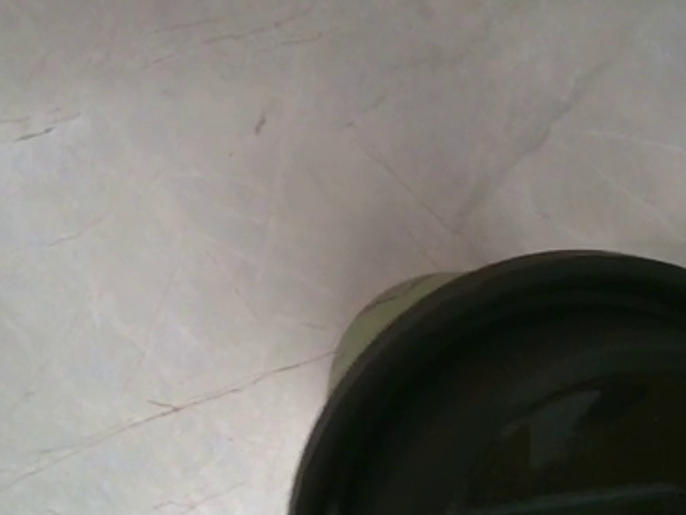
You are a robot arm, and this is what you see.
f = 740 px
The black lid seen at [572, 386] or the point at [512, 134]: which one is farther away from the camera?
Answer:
point at [512, 134]
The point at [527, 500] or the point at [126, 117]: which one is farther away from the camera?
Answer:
point at [126, 117]
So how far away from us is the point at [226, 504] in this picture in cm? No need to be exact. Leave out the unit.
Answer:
21
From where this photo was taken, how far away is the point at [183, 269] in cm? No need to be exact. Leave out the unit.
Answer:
20
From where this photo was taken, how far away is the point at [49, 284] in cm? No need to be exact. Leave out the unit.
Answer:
20
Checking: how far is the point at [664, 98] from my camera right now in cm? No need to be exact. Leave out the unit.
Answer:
21
